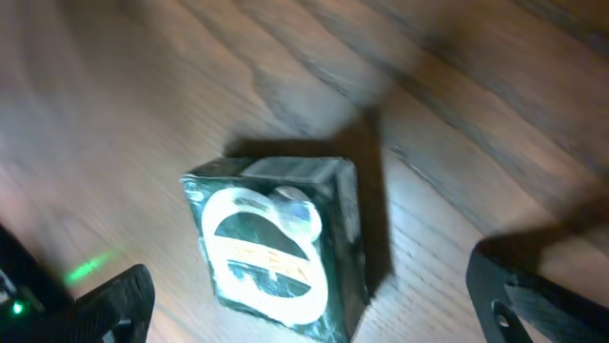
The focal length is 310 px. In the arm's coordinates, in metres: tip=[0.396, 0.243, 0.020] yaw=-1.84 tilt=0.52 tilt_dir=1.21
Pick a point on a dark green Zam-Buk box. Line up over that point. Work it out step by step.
Dark green Zam-Buk box: pixel (273, 204)
Spot straight below the gripper: (306, 276)
Error right in the image: about -0.011 m
Error up in the image: about 0.023 m
Image right, in the arm's axes = (cos(yaw), sin(yaw)) = (cos(-1.84), sin(-1.84)) = (-0.266, -0.964)
Image up, in the arm's axes = (-sin(yaw), cos(yaw)) = (0.964, -0.266)
Move = error right * image right + error up * image up = -0.011 * (-0.266, -0.964) + 0.023 * (0.964, -0.266) = (0.025, 0.004) m
Target = tip + move = (0.396, 0.243) + (0.025, 0.004) = (0.421, 0.247) m
Distance to move = sqrt(0.025^2 + 0.004^2) = 0.025 m
Lined up before moving (within 0.02 m)? 0.025 >= 0.02, so no
